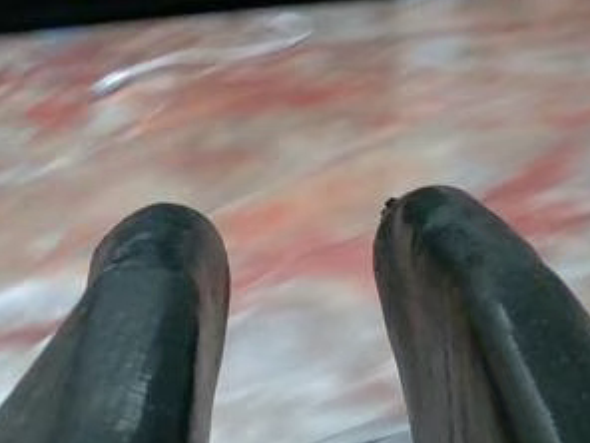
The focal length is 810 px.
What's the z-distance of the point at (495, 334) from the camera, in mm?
64 millimetres
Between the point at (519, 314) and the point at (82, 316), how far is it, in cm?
3.5 centimetres
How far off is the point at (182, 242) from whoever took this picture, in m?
0.079 metres
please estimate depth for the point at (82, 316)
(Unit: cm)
6.4 centimetres
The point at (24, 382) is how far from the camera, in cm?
6.0 centimetres
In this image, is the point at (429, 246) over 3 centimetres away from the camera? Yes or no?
yes
